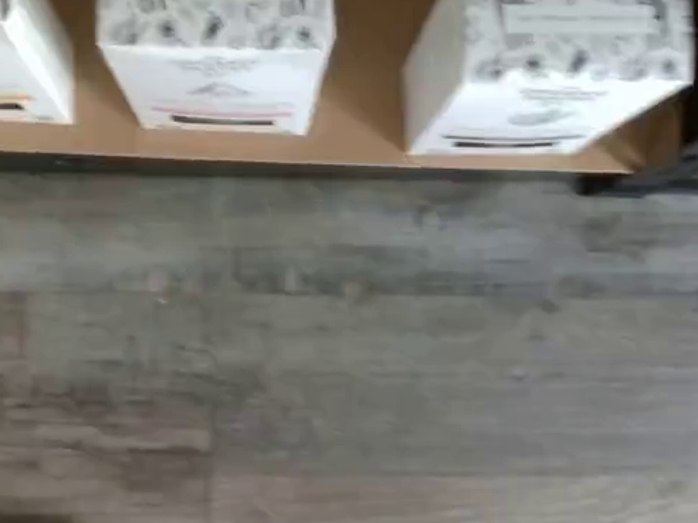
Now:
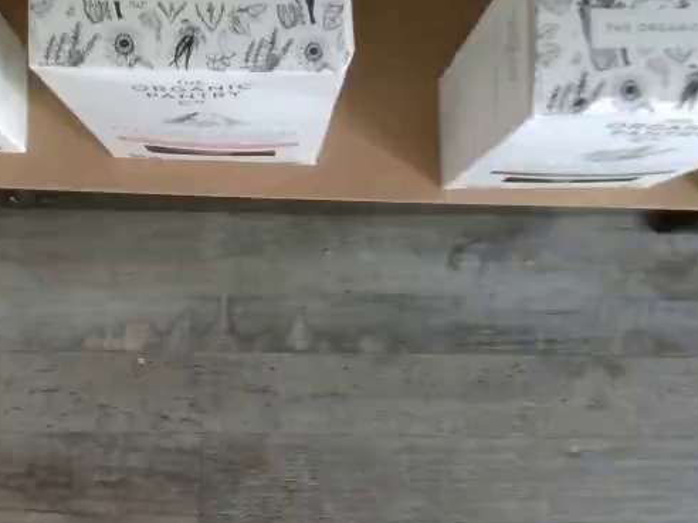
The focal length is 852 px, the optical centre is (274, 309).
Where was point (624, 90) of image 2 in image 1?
[529, 63]
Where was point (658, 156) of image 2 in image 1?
[564, 120]
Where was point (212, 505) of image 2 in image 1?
[221, 420]
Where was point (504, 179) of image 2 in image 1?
[453, 143]
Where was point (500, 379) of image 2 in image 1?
[457, 316]
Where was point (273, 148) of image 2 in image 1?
[271, 117]
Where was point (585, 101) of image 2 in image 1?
[500, 72]
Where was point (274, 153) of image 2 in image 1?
[272, 123]
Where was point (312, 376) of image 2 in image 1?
[303, 314]
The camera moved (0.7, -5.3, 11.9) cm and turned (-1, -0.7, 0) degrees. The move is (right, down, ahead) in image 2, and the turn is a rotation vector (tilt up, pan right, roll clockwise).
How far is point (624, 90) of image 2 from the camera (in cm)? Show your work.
In image 1: (529, 63)
Lens distortion: small
Without the rotation = (529, 63) rotated by (1, 0.7, 0) degrees = (542, 46)
Shift in x = 542 - 624 = -82 px
Pixels from centre = 542 - 274 = 268 px
Depth = (focal length × move right - pixels from centre × move ahead) / shift = (852 × 0.7 - 268 × 11.9) / (-82) = (596.4 - 3189.2) / (-82) = -2592.8 / (-82) = 31.6 cm
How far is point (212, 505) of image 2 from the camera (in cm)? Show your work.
In image 1: (221, 420)
Lens distortion: small
Without the rotation = (221, 420) rotated by (1, 0.7, 0) degrees = (232, 405)
Shift in y = 405 - 505 = -100 px
Pixels from centre = 405 - 309 = 96 px
Depth = (focal length × move down - pixels from centre × move ahead) / shift = (852 × (-5.3) - 96 × 11.9) / (-100) = (-4515.6 - 1142.4) / (-100) = -5658 / (-100) = 56.6 cm
